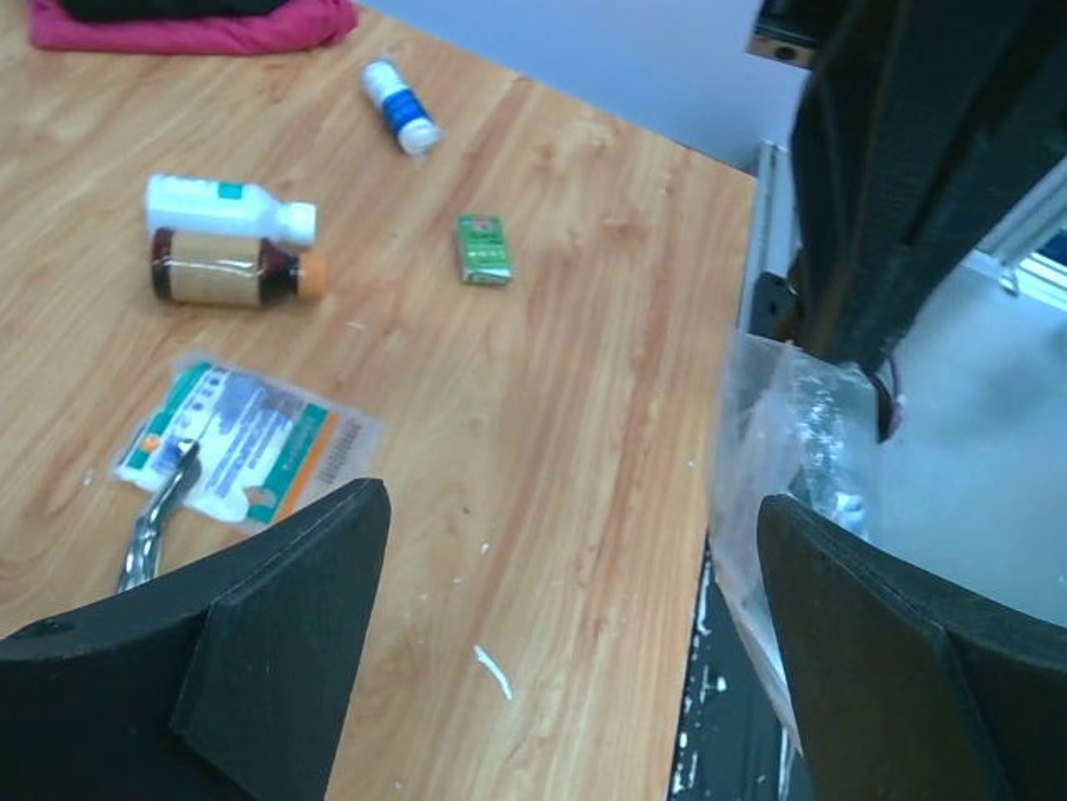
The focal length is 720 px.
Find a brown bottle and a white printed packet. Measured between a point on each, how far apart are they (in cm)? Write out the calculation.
Brown bottle: pixel (222, 271), depth ≈ 43.3 cm
White printed packet: pixel (285, 443), depth ≈ 42.2 cm
Difference in the image plane ≈ 11.2 cm
Depth difference = 43.3 - 42.2 = 1.1 cm
Straight-line distance = √(difference in the image plane² + depth difference²) = √(11.2² + 1.1²) = 11.3 cm
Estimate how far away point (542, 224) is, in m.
0.597
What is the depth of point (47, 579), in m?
0.351
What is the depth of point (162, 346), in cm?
43.6
